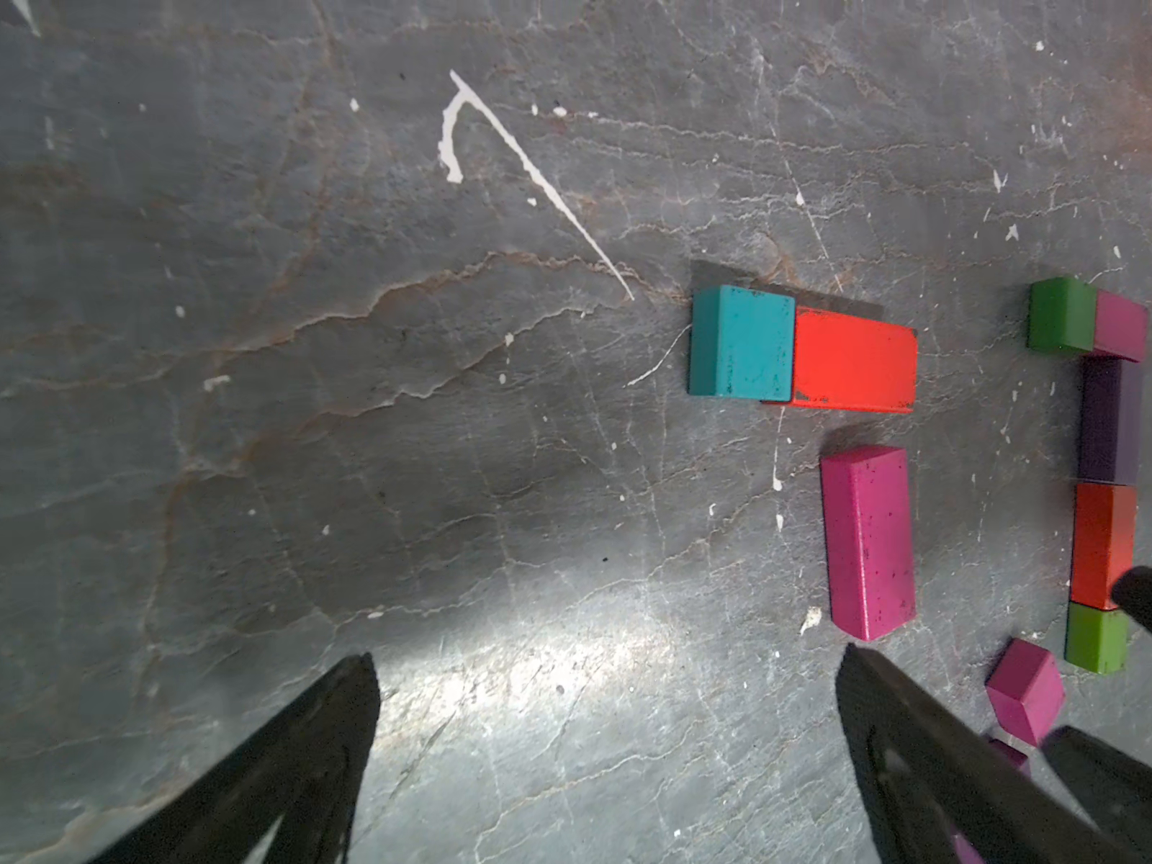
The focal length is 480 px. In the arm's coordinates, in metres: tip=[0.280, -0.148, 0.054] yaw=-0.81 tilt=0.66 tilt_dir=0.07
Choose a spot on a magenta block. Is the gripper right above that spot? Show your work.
Magenta block: at (1120, 327)
Going straight down, the gripper lands at: (541, 612)
Error right in the image ~ 0.303 m
Error up in the image ~ 0.094 m
Image right, in the arm's axes = (cos(yaw), sin(yaw)) = (cos(-0.81), sin(-0.81)) = (0.689, -0.724)
Image up, in the arm's axes = (-sin(yaw), cos(yaw)) = (0.724, 0.689)
Move = error right * image right + error up * image up = 0.303 * (0.689, -0.724) + 0.094 * (0.724, 0.689) = (0.277, -0.155) m
New position = tip + move = (0.280, -0.148) + (0.277, -0.155) = (0.557, -0.303) m
Distance to move = sqrt(0.277**2 + (-0.155)**2) = 0.317 m
Lined up (within 0.02 m)? 0.317 >= 0.02, so no
